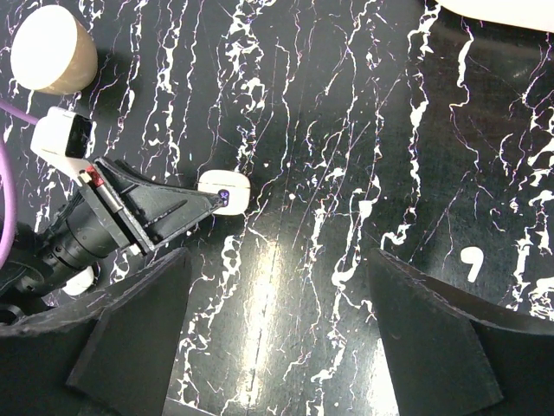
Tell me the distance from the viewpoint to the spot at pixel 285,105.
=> ~15.4 inches
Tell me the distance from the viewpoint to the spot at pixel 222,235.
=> ~15.7 inches
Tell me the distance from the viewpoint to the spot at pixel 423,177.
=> ~13.3 inches
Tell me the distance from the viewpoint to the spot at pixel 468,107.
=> ~13.0 inches
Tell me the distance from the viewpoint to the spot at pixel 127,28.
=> ~18.9 inches
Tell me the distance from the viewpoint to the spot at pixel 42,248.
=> ~12.4 inches
